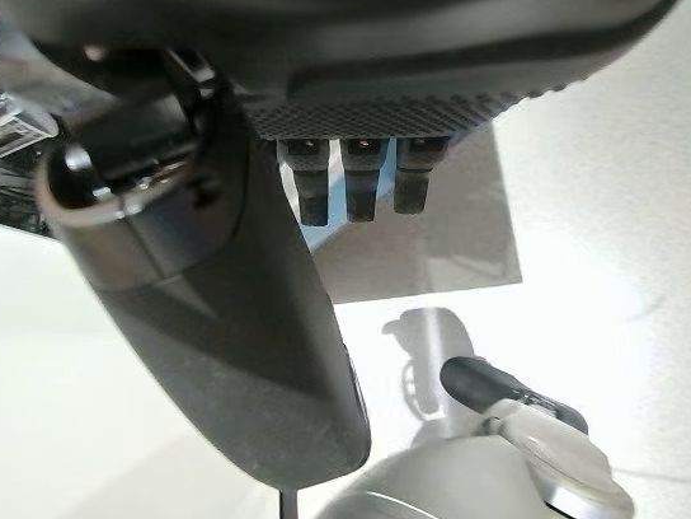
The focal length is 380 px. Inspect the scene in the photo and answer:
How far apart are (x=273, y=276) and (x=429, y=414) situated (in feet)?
2.093

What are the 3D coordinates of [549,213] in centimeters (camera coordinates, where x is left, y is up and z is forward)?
(-32.1, 7.2, 63.0)

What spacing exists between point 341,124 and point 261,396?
0.055 meters

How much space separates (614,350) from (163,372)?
2.162ft

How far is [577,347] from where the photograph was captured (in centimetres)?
57.6

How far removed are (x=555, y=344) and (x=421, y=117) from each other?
0.614 metres

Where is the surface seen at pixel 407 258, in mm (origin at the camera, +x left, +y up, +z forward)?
(-111, 0, 702)

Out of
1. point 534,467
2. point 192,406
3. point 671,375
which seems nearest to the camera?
point 192,406

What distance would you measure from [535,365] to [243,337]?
628 mm

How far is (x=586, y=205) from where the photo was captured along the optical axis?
24.19 inches

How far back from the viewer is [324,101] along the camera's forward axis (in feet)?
0.217

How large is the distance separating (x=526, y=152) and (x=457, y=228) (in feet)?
0.532

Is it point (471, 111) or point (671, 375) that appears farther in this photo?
point (671, 375)

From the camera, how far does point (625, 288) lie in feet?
1.880

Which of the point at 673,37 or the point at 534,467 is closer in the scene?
the point at 534,467

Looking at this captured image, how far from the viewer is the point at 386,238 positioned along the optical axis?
727 millimetres

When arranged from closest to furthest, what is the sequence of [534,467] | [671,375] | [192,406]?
1. [192,406]
2. [534,467]
3. [671,375]

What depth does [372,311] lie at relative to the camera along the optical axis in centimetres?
70.5

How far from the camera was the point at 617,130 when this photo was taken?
624 mm

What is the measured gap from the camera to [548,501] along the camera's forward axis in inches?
8.53

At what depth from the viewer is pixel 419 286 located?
681 mm

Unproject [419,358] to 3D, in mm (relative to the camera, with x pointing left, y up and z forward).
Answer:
(-127, -170, 653)

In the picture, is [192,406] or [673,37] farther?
[673,37]
